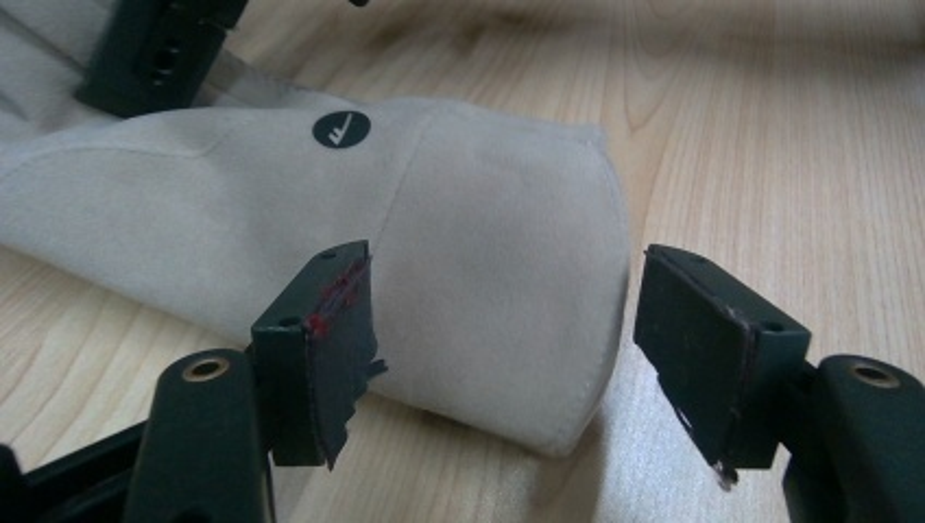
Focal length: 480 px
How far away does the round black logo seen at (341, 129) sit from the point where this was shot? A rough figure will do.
11 cm from the camera.

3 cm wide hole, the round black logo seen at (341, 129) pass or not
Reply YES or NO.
YES.

